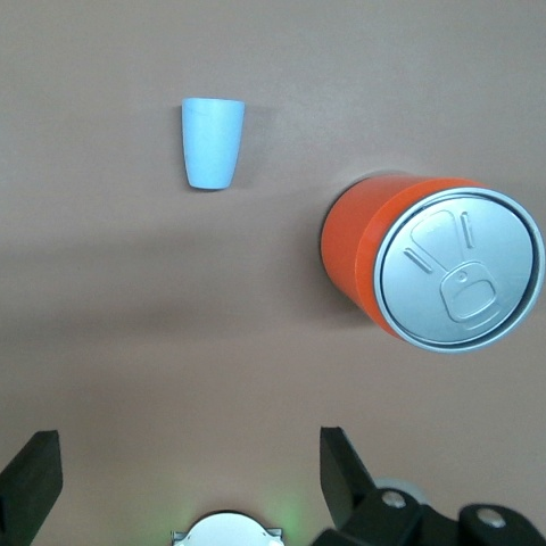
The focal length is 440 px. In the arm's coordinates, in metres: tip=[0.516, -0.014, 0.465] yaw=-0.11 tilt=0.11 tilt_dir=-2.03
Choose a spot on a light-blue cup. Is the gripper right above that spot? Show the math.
Light-blue cup: at (211, 120)
Going straight down, the gripper lands at: (222, 244)
Error right in the image ≈ -0.010 m
Error up in the image ≈ 0.159 m
Image right, in the arm's axes = (cos(yaw), sin(yaw)) = (cos(-0.11), sin(-0.11)) = (0.994, -0.110)
Image up, in the arm's axes = (-sin(yaw), cos(yaw)) = (0.110, 0.994)
Move = error right × image right + error up × image up = -0.010 × (0.994, -0.110) + 0.159 × (0.110, 0.994) = (0.008, 0.159) m
Target = tip + move = (0.516, -0.014) + (0.008, 0.159) = (0.524, 0.145) m
Distance to move = √(0.008² + 0.159²) = 0.159 m
Lined up (within 0.02 m)? 0.159 ≥ 0.02, so no
